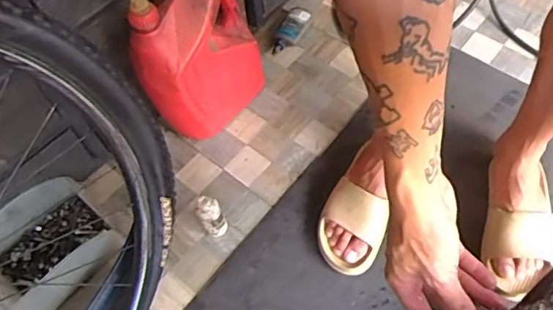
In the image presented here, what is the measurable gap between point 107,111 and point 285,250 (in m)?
0.385

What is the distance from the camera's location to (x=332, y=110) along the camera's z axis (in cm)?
107.1

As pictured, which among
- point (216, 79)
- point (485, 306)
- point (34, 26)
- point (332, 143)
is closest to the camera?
point (485, 306)

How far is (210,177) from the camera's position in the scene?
100.3 centimetres

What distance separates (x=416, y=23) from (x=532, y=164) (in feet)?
2.057

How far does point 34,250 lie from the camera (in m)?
0.909

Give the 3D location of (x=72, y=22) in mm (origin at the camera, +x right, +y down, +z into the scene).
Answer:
(-305, -200, 778)

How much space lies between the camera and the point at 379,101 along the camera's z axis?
1.199ft

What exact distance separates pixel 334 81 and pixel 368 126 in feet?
0.494

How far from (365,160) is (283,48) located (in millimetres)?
377

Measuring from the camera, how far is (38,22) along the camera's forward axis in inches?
23.48

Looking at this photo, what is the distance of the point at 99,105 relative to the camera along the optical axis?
2.290 feet

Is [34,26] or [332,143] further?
[332,143]

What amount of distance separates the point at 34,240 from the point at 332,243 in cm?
51.3

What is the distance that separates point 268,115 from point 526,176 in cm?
49.9

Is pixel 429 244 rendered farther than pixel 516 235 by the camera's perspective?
No

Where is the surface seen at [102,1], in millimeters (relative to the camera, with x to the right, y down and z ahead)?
(-273, -241, 813)

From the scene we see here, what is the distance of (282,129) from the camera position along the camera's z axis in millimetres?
1051

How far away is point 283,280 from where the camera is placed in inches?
34.49

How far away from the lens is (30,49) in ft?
1.984

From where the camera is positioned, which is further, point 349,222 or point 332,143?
point 332,143

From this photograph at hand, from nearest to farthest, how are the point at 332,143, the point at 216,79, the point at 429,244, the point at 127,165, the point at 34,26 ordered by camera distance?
the point at 429,244 < the point at 34,26 < the point at 127,165 < the point at 216,79 < the point at 332,143

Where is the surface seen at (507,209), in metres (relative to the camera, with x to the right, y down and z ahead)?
(0.381, 0.090, 0.846)
